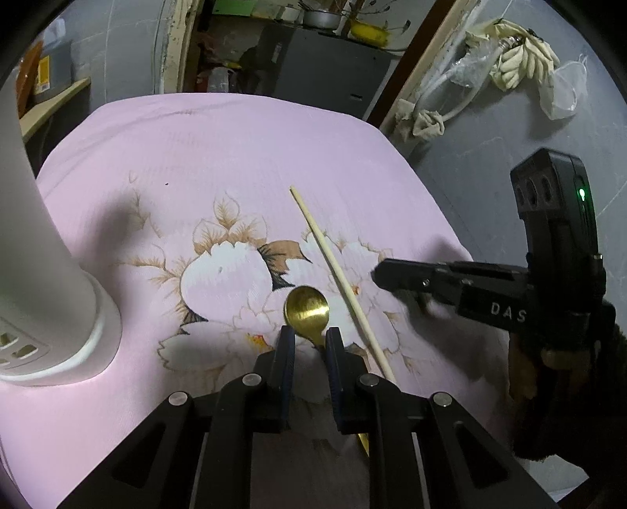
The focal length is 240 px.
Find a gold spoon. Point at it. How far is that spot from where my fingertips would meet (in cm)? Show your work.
Where the fingertips would meet: at (309, 335), depth ≈ 13.1 cm
Gold spoon: at (306, 309), depth ≈ 13.3 cm
Forward = object depth - fingertip depth = 13.3 - 13.1 = 0.2 cm
Right of the fingertips ≈ -0.2 cm
Down from the fingertips ≈ -1.5 cm
Total distance = √(forward² + right² + down²) = √(0.2² + (-0.2)² + (-1.5)²) = 1.5 cm
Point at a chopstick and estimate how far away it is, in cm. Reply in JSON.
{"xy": [337, 270], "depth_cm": 15.9}
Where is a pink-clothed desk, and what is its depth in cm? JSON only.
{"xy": [243, 157], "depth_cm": 18.8}
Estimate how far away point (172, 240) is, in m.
0.130
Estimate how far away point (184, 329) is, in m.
0.112
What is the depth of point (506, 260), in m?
0.515
